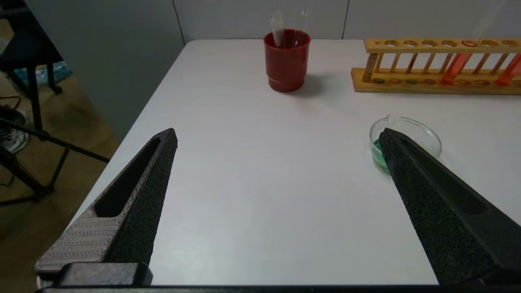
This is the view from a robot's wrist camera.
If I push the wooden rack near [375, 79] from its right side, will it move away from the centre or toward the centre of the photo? toward the centre
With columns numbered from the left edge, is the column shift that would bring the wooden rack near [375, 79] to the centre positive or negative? negative
